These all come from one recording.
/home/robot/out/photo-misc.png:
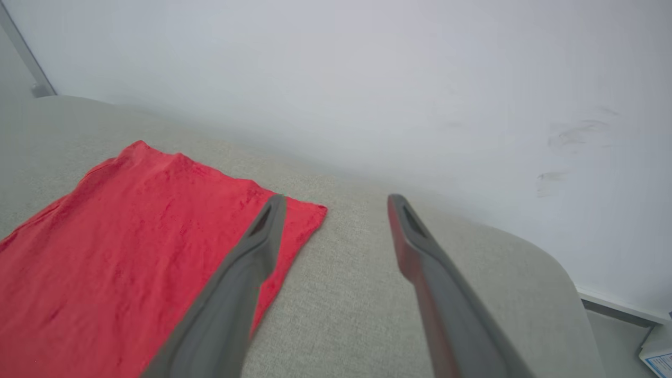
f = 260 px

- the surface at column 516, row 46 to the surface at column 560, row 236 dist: 41.5cm
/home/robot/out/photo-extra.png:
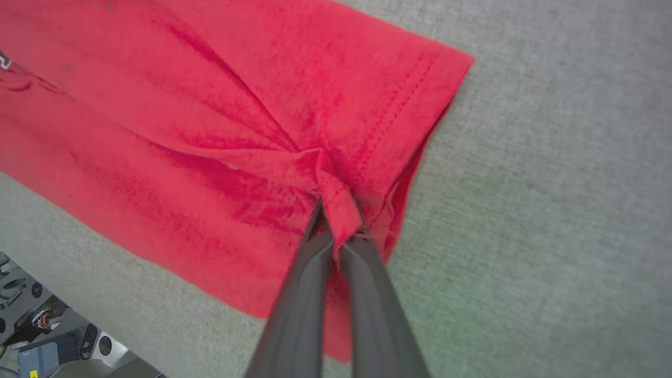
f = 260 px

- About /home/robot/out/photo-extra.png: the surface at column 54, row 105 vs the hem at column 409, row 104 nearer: the hem at column 409, row 104
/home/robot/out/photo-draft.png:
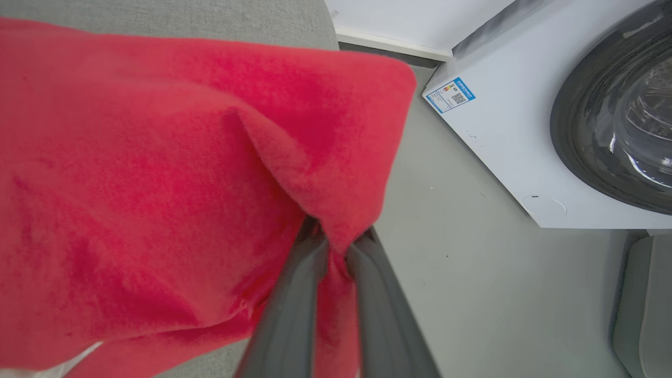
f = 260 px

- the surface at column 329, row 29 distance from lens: 21.9cm
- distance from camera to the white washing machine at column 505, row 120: 61.3cm
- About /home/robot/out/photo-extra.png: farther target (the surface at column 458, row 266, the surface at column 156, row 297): the surface at column 156, row 297
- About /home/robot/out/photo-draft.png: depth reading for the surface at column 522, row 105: 58.0cm
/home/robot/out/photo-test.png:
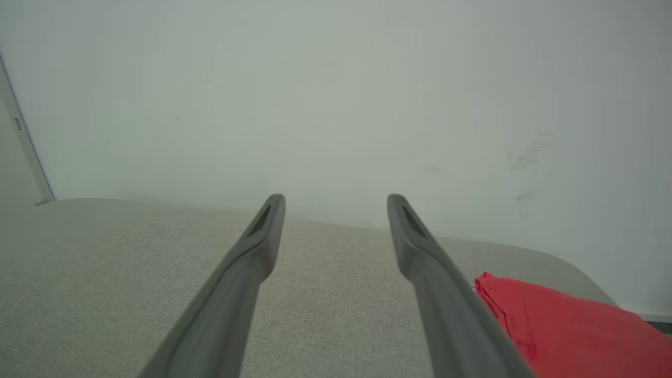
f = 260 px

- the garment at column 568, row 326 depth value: 24.6cm
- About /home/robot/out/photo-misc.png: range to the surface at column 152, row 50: 61.4cm
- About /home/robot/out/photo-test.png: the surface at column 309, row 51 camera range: 55.5cm
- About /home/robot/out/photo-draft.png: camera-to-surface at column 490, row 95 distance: 59.4cm
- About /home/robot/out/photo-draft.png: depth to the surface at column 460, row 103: 61.4cm
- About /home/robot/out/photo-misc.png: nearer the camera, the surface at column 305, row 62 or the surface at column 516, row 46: the surface at column 516, row 46
